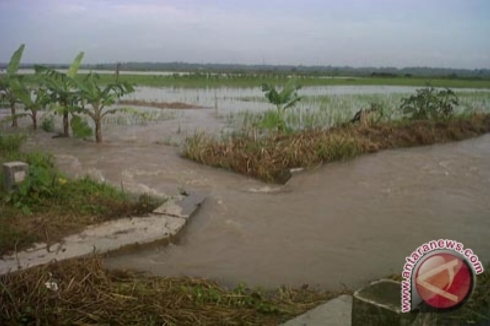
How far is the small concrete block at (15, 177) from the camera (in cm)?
524.2
